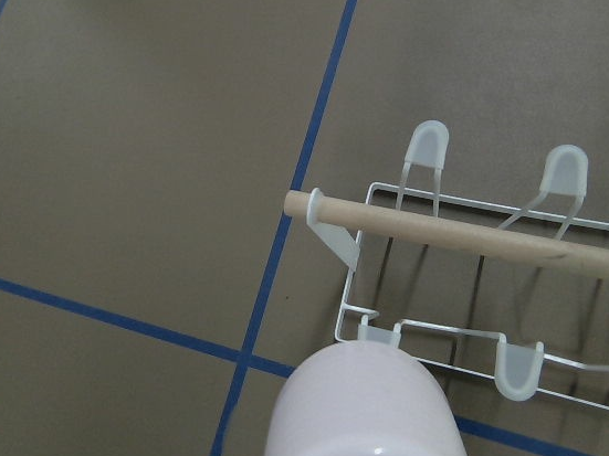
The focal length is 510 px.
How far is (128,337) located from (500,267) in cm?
31.6

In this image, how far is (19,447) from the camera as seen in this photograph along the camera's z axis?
450mm

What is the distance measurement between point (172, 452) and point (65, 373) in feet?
0.401

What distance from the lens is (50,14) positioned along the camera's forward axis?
1.839ft

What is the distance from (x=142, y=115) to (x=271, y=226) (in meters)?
0.179

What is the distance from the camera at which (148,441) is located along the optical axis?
1.392 feet

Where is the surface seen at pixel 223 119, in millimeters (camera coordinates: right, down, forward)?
(-75, -101, 479)

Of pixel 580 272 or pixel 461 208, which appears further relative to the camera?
pixel 461 208

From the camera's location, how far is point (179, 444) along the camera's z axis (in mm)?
417

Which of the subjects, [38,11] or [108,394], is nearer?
[108,394]

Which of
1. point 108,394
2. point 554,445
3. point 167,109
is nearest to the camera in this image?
point 554,445

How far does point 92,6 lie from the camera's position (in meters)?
0.549

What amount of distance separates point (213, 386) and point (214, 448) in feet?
0.154

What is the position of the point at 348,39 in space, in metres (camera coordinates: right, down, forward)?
(0.041, -0.174, 0.468)

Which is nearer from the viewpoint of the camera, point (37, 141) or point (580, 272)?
point (580, 272)

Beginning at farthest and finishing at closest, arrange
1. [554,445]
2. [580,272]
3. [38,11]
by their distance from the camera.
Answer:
[38,11] > [554,445] > [580,272]

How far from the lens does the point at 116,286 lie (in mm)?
464

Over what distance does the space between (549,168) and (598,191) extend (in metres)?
0.174

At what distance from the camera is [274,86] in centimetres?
47.5

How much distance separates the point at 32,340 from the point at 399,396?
1.383ft

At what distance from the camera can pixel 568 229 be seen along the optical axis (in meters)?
0.385

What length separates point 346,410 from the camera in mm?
147

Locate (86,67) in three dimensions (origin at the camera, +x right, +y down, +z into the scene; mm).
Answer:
(-223, -165, 531)
